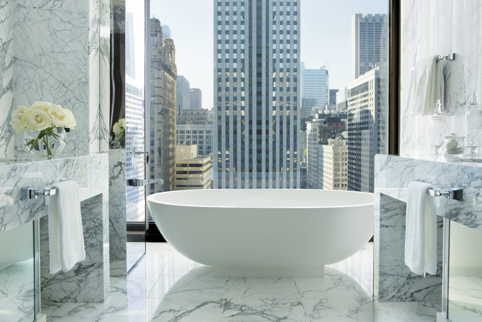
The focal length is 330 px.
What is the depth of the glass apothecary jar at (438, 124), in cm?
210.2
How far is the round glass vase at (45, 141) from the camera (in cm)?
192.8
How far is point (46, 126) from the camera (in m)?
1.827
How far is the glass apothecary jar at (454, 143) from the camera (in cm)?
184.6
